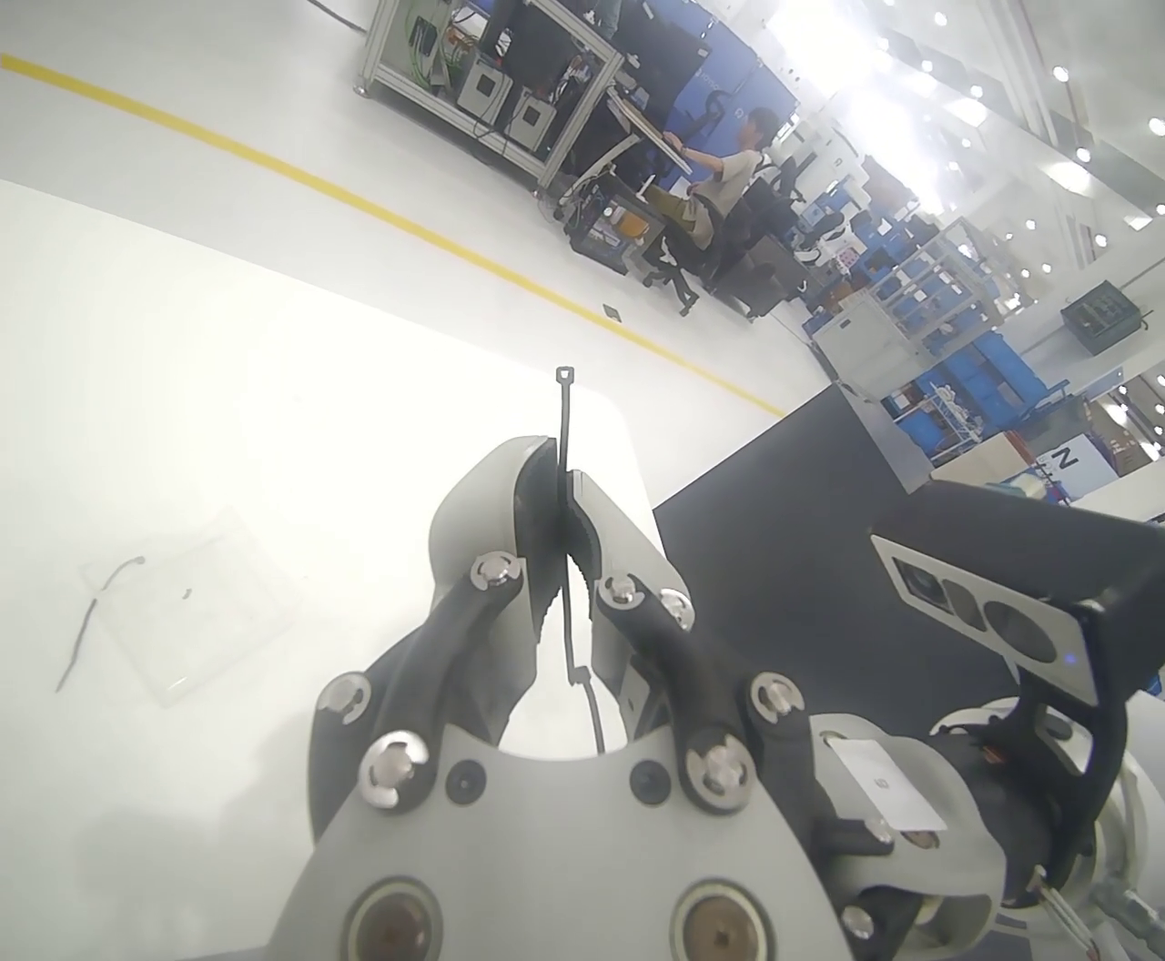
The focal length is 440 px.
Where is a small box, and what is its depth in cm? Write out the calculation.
Location: (483, 91)
Endpoints: (471, 113), (495, 65)
Apparent size = √((495 − 471)² + (113 − 65)²) = 54 px
True size ≈ 27.9 cm
Distance from the camera = focal length × true size / apparent size = 440 × 27.9 / 54 = 227.3 cm
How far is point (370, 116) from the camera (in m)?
2.151
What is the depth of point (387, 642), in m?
0.353
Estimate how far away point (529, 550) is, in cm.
11.1
